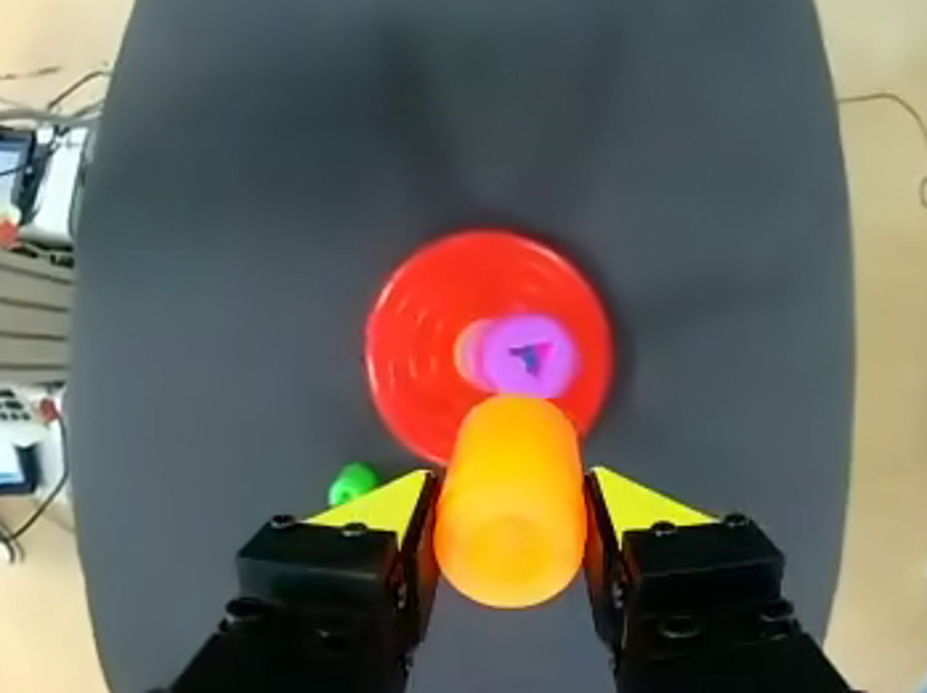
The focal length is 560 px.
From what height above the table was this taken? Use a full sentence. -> The camera is 40.1 centimeters above the table.
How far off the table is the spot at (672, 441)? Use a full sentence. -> Relative to the table, the height of the spot at (672, 441) is 0.0 centimeters.
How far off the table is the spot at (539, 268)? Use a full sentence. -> The spot at (539, 268) is 2.1 centimeters above the table.
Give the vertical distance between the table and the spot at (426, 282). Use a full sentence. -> The spot at (426, 282) is 2.1 centimeters above the table.
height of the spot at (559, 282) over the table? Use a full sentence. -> Measured up from the table, the spot at (559, 282) is at 2.1 centimeters.
